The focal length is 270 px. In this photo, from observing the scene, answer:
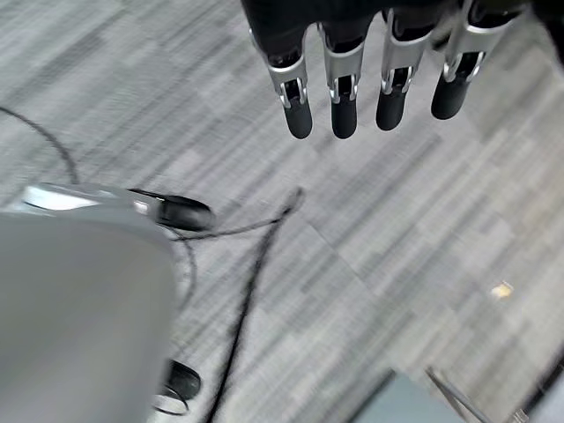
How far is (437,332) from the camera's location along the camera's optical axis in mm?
942

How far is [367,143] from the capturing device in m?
0.753

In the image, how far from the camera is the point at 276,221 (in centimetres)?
65.1

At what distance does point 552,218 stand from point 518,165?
233 millimetres

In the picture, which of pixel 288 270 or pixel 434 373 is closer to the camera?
pixel 288 270

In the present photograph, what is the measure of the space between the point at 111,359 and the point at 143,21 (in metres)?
0.649

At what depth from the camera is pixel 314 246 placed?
697mm

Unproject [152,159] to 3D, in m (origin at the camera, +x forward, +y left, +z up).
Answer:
(0.555, 0.279, 0.133)

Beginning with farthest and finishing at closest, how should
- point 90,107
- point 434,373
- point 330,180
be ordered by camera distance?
point 434,373 → point 330,180 → point 90,107

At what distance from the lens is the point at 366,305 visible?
787 mm

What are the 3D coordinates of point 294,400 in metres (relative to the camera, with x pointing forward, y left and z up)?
(0.711, -0.014, -0.462)

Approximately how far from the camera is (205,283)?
591 mm

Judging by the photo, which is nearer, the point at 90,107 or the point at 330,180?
the point at 90,107

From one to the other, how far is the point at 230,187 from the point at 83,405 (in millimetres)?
484

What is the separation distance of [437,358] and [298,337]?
58.1 cm

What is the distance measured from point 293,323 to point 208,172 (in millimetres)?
425

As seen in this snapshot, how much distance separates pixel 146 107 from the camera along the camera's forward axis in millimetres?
553

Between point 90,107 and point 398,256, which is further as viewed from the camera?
point 398,256

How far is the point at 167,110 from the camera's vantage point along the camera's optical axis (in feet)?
1.849

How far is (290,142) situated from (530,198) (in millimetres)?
959

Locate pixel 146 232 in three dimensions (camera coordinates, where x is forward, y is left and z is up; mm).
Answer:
(286, 150, -8)

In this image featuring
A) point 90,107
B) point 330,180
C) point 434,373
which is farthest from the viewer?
point 434,373

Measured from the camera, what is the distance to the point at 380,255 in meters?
0.798
